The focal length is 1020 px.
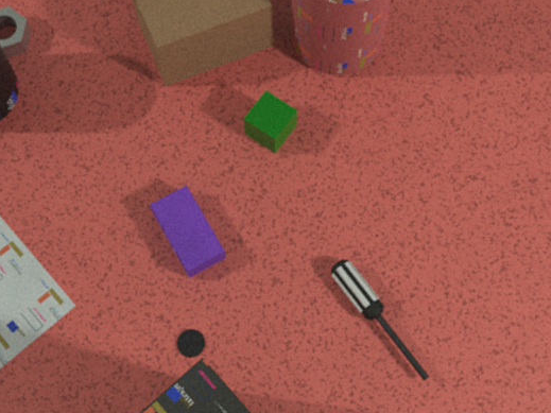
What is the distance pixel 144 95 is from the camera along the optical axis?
2.976ft

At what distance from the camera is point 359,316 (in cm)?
84.1

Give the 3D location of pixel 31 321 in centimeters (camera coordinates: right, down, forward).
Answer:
(-19.9, 9.3, 84.1)

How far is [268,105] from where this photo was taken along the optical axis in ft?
2.85

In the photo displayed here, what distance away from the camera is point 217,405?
68.7 centimetres

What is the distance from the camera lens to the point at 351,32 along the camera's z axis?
0.83m

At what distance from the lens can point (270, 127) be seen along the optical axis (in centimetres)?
86.1

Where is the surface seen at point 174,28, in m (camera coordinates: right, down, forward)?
(-0.084, -0.148, 0.845)

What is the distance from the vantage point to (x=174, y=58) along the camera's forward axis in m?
0.87

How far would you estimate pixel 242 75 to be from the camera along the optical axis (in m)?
0.91

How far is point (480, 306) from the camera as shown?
2.767 ft
